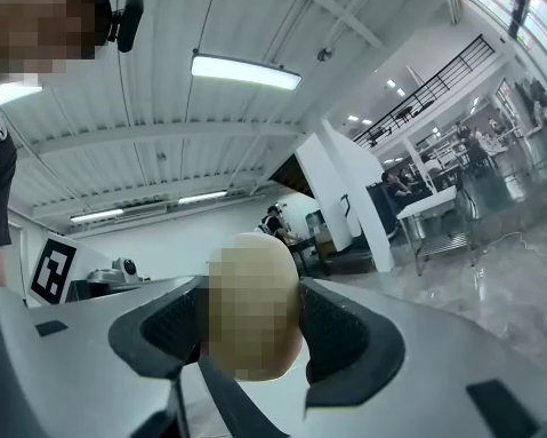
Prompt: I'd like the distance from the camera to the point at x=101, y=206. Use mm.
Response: 2553 millimetres

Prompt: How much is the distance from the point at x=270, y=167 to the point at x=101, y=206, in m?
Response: 3.85 metres

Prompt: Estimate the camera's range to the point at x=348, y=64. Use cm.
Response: 180 centimetres

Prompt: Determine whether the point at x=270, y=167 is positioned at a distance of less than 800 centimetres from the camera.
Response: Yes

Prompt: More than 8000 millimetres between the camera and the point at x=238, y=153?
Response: No

